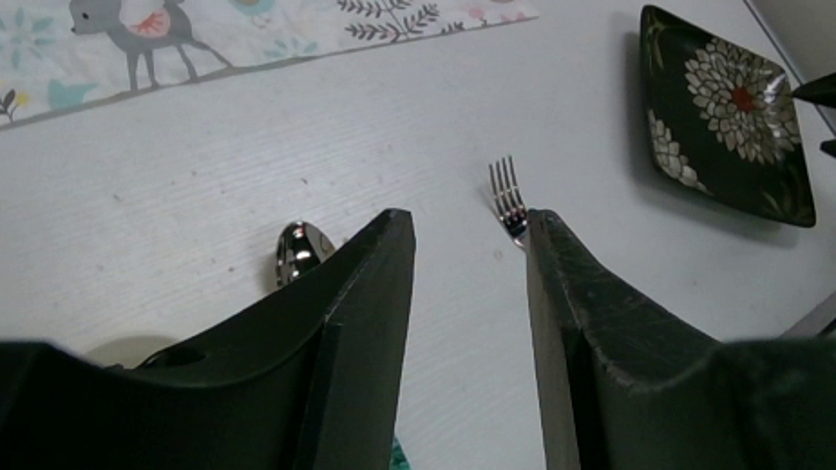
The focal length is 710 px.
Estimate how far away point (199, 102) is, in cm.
43.8
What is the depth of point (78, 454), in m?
0.040
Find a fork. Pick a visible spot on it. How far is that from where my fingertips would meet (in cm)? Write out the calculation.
Where the fingertips would meet: pixel (465, 221), depth ≈ 14.9 cm
Fork: pixel (502, 174), depth ≈ 52.2 cm
Forward = object depth - fingertip depth = 52.2 - 14.9 = 37.3 cm
Right of the fingertips ≈ 1.2 cm
Down from the fingertips ≈ 0.6 cm
Total distance = √(forward² + right² + down²) = √(37.3² + 1.2² + 0.6²) = 37.3 cm
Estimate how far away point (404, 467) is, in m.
0.386
